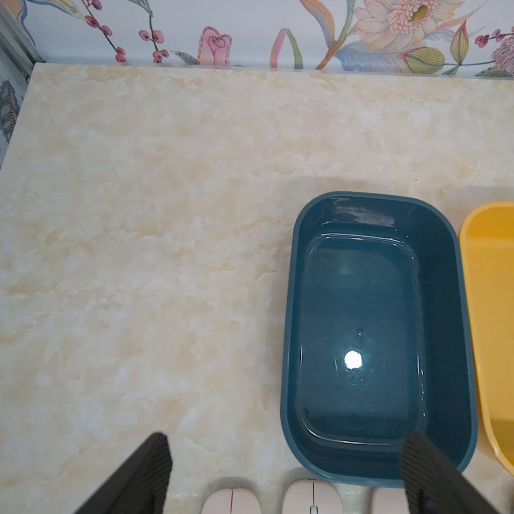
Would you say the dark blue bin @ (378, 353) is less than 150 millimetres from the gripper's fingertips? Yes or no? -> No.
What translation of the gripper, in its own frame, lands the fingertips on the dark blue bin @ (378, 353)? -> 95 millimetres right, 134 millimetres down and 201 millimetres forward.
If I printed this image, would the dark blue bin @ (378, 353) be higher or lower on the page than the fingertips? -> Higher.
